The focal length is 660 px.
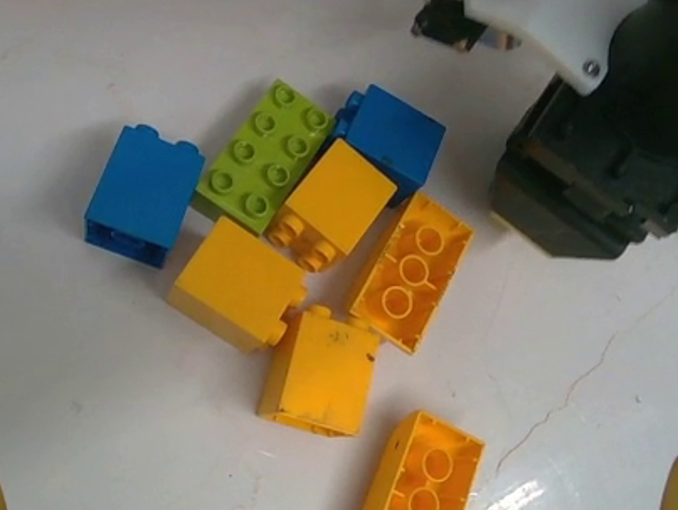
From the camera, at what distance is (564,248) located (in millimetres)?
284

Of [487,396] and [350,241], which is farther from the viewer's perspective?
[487,396]

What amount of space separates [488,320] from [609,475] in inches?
3.58

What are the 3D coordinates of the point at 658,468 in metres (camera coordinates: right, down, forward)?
(0.152, 0.102, 0.319)

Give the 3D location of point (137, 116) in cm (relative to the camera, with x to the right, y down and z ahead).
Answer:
(-8.4, -5.7, 27.2)

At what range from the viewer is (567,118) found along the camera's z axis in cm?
22.7

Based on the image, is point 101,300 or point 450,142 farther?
point 450,142

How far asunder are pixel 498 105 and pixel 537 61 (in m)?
0.042

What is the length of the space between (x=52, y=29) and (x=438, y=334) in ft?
0.686

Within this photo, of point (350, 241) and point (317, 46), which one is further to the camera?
point (317, 46)

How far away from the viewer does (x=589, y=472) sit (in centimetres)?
30.5

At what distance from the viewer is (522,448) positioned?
295 millimetres

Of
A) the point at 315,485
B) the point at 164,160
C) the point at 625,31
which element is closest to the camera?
the point at 625,31

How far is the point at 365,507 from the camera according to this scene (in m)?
0.256

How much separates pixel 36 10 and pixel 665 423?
0.344m

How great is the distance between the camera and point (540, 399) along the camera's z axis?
305 millimetres

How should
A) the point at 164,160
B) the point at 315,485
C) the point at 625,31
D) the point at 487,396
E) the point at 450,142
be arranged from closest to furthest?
the point at 625,31 < the point at 164,160 < the point at 315,485 < the point at 487,396 < the point at 450,142

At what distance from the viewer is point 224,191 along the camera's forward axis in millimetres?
252

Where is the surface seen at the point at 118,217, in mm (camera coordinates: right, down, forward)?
(-76, -13, 227)

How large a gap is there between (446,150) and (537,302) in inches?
3.33

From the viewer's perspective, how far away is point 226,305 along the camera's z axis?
9.16 inches

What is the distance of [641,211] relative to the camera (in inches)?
9.10

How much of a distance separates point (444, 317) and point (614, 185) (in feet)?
0.327
